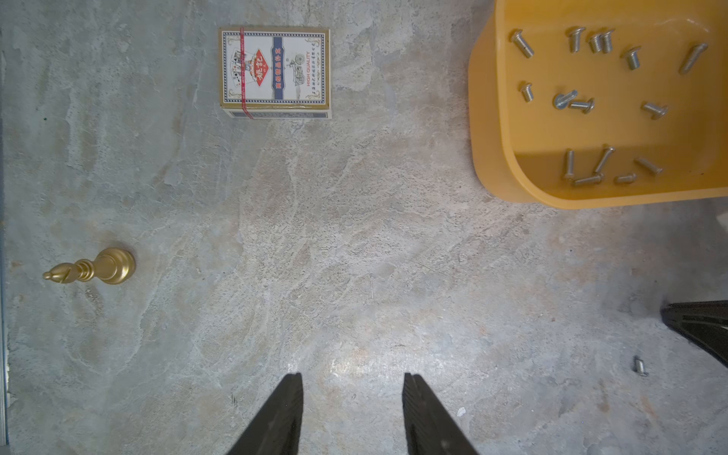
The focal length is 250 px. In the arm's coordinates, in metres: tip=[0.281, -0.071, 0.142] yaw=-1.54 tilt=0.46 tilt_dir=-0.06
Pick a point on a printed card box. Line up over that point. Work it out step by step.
Printed card box: pixel (273, 70)
Where the gripper would land: (348, 296)
Gap right in the image: about -0.058 m
Gap up in the image: about 0.172 m
Image right, in the arm's axes = (cos(yaw), sin(yaw)) = (cos(-1.54), sin(-1.54)) = (0.031, -1.000)
Image up, in the arm's axes = (-sin(yaw), cos(yaw)) = (1.000, 0.031)
Move = gap right * image right + gap up * image up = -0.058 * (0.031, -1.000) + 0.172 * (1.000, 0.031) = (0.170, 0.063) m
New position = tip + move = (0.281, -0.071) + (0.170, 0.063) = (0.451, -0.008) m
Distance to move = sqrt(0.170^2 + 0.063^2) = 0.181 m
Lined up before the move (within 0.02 m)? 0.181 >= 0.02, so no
